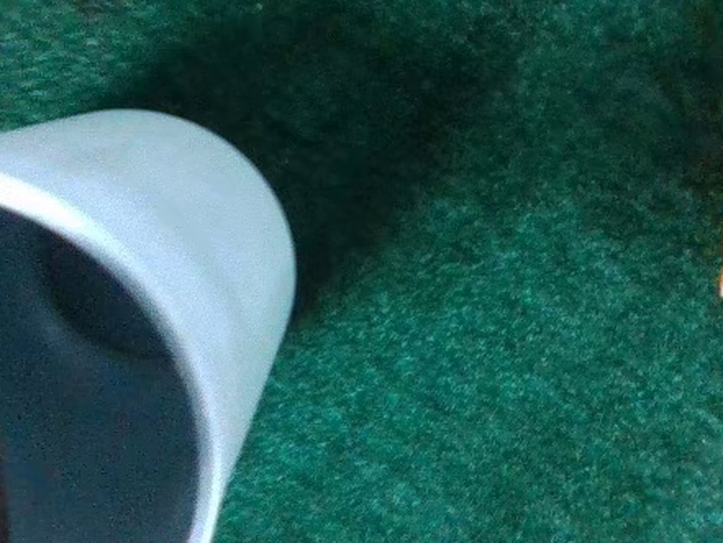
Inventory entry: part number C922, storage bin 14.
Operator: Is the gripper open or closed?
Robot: I can't tell, because no gripper fingers are clearly visible in the photo.
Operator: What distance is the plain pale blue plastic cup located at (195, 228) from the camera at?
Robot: Around 0.144 m
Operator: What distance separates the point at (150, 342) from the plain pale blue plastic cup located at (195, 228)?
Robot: Around 0.091 m
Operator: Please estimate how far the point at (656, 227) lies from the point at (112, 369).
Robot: Around 0.126 m
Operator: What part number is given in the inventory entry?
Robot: The part number is C922.
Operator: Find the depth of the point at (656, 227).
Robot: Around 0.221 m
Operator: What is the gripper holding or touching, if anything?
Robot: The gripper can't be clearly seen, so it isn't possible to say whether it is holding or touching anything.
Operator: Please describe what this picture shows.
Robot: A pale, cup-like object with a dark interior is partly in view on the left, over a green carpet-like surface with a dark shadow, and a tiny bit of something orange shows at the right edge.
